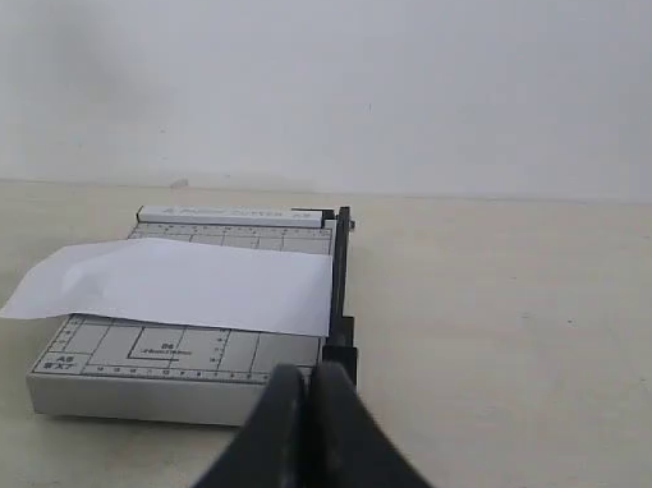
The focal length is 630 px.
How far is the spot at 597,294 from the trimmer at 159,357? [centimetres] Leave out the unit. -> 35.1
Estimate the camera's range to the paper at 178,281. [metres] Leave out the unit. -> 0.458
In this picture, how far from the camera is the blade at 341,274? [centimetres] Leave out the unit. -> 46.3
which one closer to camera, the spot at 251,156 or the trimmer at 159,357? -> trimmer at 159,357
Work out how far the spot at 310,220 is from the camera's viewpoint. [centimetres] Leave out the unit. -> 54.3
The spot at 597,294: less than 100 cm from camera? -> yes
